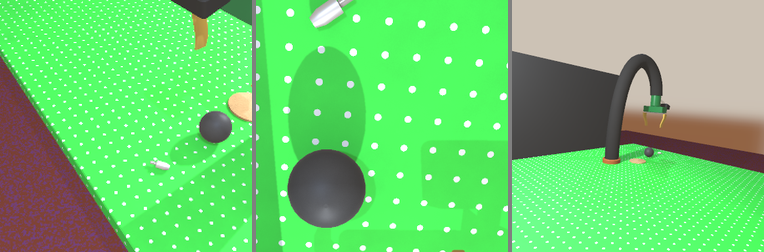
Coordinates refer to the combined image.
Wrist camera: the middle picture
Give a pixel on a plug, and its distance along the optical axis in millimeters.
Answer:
(329,10), 258 millimeters

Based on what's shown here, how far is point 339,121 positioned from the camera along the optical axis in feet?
0.95

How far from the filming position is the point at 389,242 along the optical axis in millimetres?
324

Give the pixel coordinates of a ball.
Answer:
(326, 189)

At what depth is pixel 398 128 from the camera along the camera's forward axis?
0.30 meters

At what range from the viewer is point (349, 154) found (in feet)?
0.98

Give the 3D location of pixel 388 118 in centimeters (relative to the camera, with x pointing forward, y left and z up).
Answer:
(29.5, -0.4, 0.6)

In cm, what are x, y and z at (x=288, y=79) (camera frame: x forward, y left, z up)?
(27.8, 6.8, 3.4)

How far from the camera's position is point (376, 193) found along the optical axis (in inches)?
12.21

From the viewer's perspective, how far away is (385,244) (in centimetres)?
32.4

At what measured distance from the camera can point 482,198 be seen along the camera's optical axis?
32.2cm

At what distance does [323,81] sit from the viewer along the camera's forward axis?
28.2 centimetres
